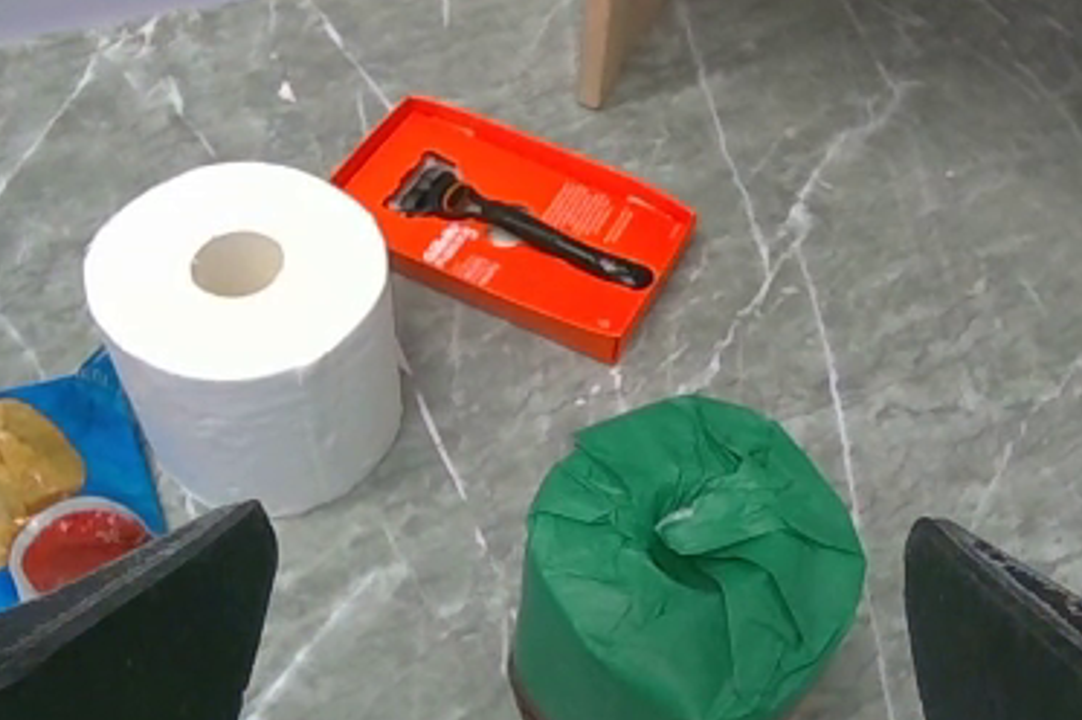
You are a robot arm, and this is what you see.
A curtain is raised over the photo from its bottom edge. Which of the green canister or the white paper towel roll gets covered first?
The green canister

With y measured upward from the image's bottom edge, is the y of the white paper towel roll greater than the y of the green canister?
Yes

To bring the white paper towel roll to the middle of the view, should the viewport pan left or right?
Left

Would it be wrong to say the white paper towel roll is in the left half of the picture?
No

